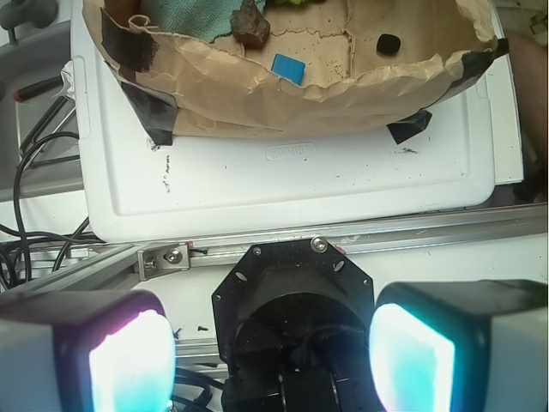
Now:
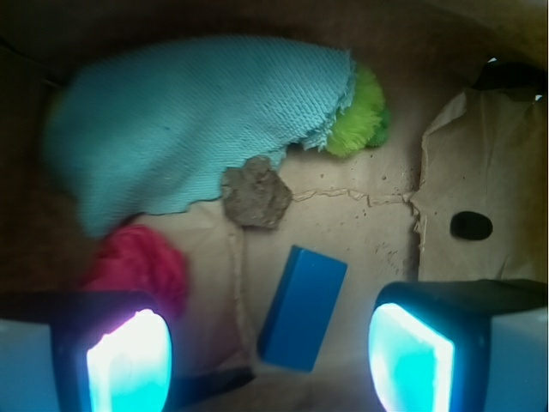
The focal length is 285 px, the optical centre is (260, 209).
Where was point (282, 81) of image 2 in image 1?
out of view
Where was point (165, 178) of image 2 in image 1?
[202, 16]
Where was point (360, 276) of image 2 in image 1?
[316, 77]
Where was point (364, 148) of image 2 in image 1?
[314, 2]
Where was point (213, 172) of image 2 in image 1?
[226, 18]
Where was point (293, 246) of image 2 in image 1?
[273, 59]
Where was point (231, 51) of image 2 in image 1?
out of view
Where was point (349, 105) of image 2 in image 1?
out of view
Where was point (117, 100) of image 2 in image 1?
out of view
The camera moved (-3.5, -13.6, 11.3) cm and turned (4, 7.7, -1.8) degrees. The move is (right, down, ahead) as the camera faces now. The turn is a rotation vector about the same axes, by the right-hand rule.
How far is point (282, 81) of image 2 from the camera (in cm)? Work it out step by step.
Match in image 1: out of view, so can't triangulate
Estimated depth ≈ 10.7 cm
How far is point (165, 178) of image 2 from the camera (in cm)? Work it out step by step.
Match in image 1: (202, 16)
Lens distortion: too large to triangulate
Estimated depth ≈ 12.1 cm
